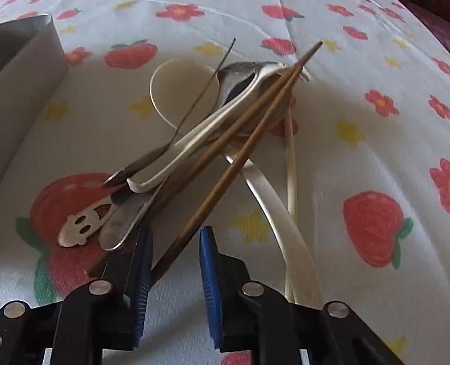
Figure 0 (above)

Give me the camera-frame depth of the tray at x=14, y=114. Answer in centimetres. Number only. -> 14.8
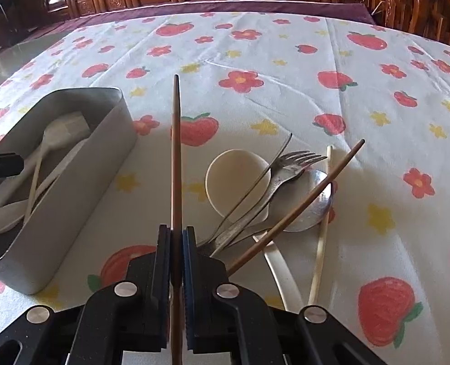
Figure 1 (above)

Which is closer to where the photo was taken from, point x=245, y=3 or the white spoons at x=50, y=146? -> white spoons at x=50, y=146
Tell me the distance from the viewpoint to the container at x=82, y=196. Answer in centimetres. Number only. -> 20.5
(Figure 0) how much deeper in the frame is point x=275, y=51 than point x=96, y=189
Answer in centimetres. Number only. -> 9.3
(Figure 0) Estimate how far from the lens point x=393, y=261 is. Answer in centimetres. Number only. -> 13.8
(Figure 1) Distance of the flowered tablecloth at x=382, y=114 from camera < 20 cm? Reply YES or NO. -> NO
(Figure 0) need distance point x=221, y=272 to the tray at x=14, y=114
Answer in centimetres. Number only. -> 17.1
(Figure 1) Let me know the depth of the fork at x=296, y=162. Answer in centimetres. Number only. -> 20.6
